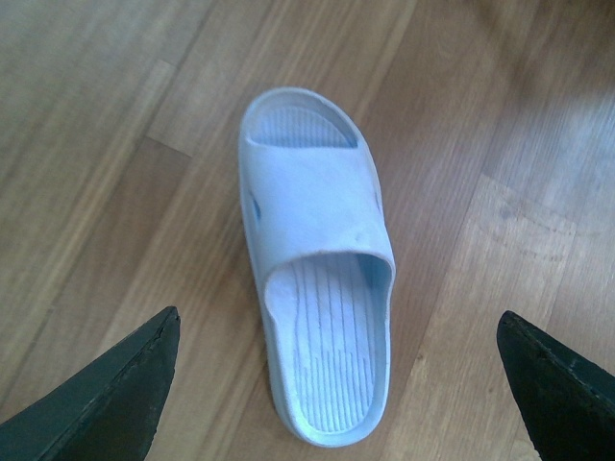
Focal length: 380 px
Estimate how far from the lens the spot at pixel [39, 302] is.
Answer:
About 224 millimetres.
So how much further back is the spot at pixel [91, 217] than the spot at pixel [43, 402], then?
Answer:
About 171 millimetres.
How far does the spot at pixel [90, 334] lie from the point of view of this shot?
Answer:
About 229 millimetres.
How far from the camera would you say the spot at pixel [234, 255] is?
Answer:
About 257 millimetres.
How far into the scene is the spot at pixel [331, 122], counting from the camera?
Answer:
About 263 millimetres.
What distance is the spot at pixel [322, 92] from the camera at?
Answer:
About 283 millimetres.
